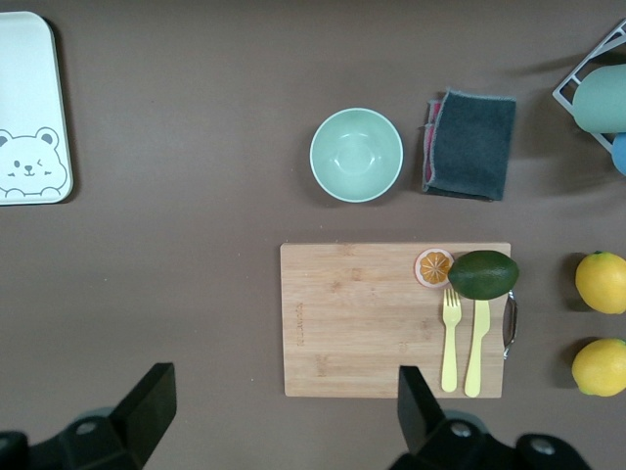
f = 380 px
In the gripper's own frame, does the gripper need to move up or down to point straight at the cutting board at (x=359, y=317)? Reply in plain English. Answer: For pointing at the cutting board at (x=359, y=317), the required vertical shift in the gripper frame is down.
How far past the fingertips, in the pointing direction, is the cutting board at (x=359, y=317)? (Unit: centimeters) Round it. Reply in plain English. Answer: The fingertips would draw even with the cutting board at (x=359, y=317) after a forward move of 39 centimeters.
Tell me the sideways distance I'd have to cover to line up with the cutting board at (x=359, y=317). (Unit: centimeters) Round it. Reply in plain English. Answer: The sideways correction needed to align the end effector with the cutting board at (x=359, y=317) is 8 centimeters to the right.
